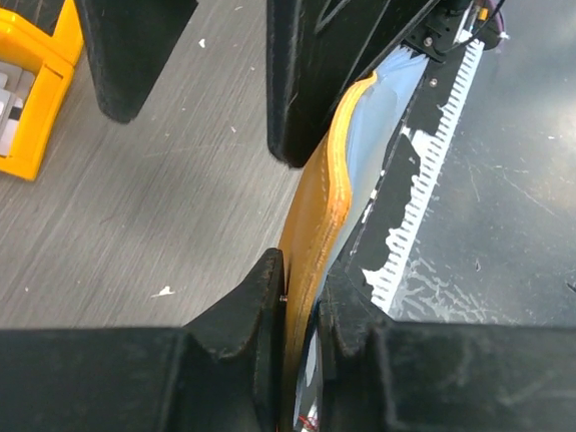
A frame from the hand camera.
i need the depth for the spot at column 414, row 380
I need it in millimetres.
Around 32 millimetres
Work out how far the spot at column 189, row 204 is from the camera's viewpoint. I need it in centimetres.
Around 46.5 centimetres
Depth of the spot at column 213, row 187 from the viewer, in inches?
Around 18.6 inches
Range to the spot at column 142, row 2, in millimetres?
Around 166 millimetres
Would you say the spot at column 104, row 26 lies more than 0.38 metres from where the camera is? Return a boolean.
False
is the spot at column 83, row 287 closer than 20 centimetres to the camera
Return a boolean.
False
